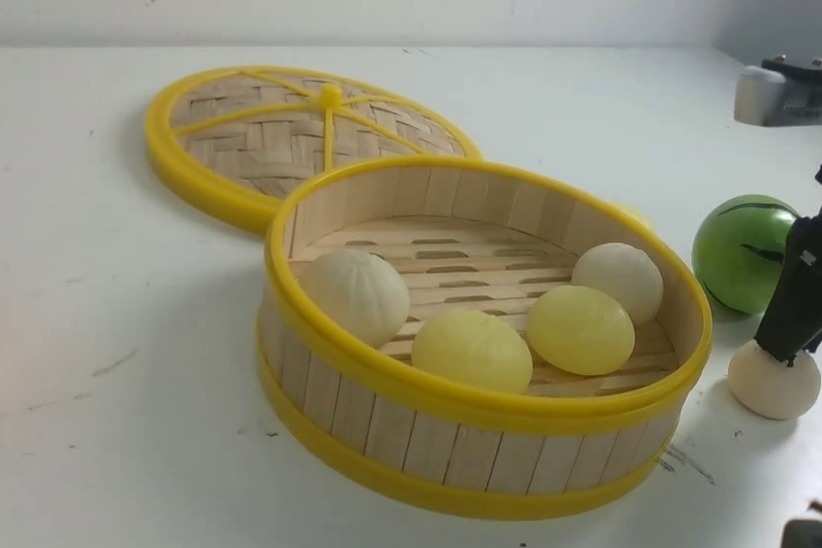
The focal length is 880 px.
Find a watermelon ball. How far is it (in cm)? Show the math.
Position in the image: (741, 237)
Opposite edges: (722, 304), (757, 194)
Size in the image = √((757 − 722)² + (304 − 194)²) = 115 px
Actual size ≈ 7.2 cm
Depth = focal length × actual size / size in the image = 880 × 7.2 / 115 = 55.1 cm
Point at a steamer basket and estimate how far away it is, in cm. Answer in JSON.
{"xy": [480, 228], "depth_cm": 53.0}
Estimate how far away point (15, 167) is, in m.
0.507
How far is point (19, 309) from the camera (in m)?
0.416
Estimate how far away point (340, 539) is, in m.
0.358
